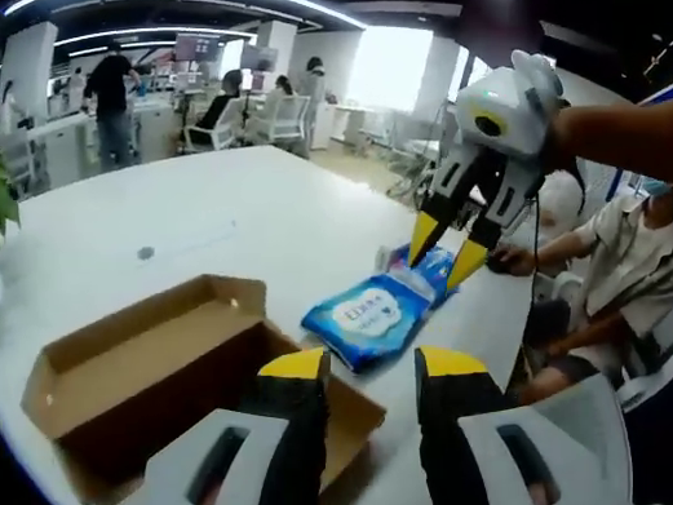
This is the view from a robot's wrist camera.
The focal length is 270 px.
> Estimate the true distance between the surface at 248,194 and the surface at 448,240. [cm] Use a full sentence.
From the surface at 248,194 to the surface at 448,240 it is 55.9 cm.
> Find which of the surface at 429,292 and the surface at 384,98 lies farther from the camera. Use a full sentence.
Depth comparison of the surface at 429,292 and the surface at 384,98: the farther is the surface at 384,98.
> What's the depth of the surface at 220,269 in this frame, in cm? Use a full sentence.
From the viewpoint of this photo, the surface at 220,269 is 45.6 cm away.
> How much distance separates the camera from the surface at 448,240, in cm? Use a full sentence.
The distance between the lens and the surface at 448,240 is 67.6 cm.
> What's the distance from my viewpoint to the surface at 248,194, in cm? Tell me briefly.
The scene depth at the surface at 248,194 is 72.0 cm.
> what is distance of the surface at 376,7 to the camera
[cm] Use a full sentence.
In this image, the depth of the surface at 376,7 is roughly 328.5 cm.
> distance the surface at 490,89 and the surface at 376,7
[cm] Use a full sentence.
distance from the surface at 490,89 to the surface at 376,7 is roughly 521.2 cm
